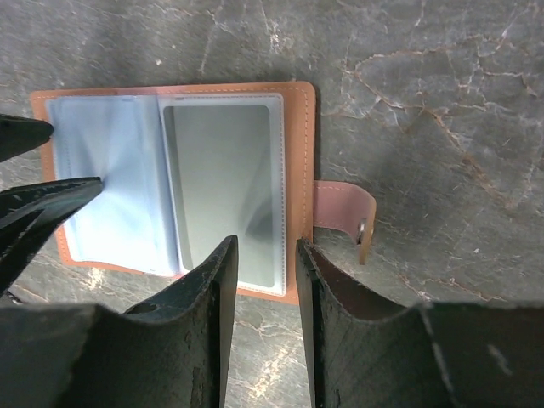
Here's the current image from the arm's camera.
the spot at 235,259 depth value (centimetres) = 13.1
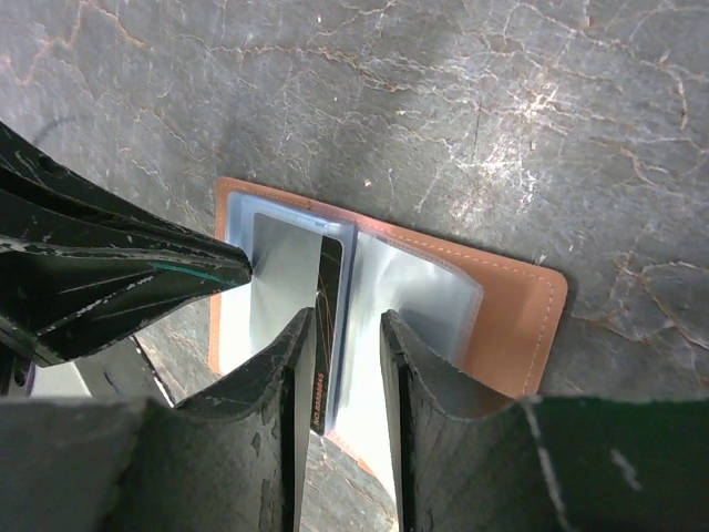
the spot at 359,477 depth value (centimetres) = 19.2
